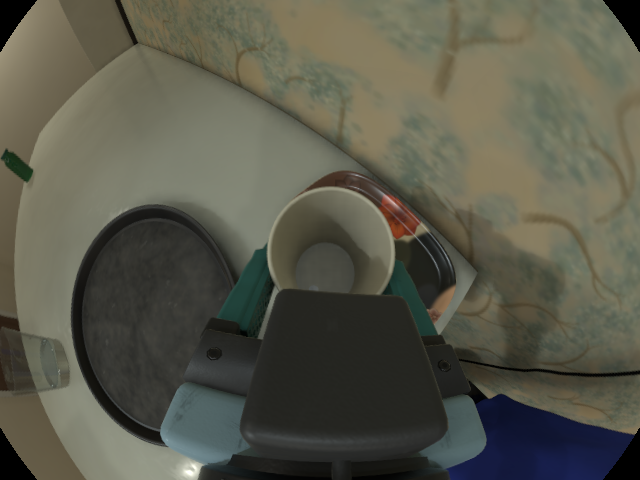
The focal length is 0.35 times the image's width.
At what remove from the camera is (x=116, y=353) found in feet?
0.663

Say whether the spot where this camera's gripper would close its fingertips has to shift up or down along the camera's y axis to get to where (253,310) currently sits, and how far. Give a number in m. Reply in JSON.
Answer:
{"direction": "down", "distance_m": 0.028}

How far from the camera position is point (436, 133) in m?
0.185

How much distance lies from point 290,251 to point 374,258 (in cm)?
5.7

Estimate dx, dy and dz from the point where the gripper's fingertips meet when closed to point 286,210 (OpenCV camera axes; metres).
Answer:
(-0.025, -0.017, -0.047)

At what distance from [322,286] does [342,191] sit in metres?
0.082

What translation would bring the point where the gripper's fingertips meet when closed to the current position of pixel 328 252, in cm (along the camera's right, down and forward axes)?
(0.0, 1.0, 1.7)

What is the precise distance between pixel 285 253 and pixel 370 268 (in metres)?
0.056

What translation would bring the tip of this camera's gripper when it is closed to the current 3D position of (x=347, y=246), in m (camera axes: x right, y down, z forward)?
(0.015, 0.004, 0.009)

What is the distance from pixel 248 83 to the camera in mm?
361

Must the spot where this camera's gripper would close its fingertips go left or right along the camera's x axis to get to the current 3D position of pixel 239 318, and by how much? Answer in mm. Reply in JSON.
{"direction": "left", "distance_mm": 38}

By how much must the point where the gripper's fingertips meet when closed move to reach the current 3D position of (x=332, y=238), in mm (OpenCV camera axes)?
(3, -2, 11)

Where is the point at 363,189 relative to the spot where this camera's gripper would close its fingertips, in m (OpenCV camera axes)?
(0.053, -0.070, 0.128)

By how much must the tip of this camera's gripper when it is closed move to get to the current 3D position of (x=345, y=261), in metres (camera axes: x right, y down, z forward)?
(0.014, 0.017, 0.015)

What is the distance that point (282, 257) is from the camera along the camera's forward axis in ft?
0.445

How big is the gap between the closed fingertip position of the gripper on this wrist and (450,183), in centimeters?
16.0

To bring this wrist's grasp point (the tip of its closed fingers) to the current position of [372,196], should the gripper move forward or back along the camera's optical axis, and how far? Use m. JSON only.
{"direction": "forward", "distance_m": 0.126}

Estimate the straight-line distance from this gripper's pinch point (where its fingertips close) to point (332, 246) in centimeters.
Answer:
2.0

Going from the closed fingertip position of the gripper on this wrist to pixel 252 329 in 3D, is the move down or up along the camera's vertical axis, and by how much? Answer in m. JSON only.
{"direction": "down", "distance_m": 0.035}

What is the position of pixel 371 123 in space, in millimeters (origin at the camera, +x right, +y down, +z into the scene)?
(63, -142, 242)
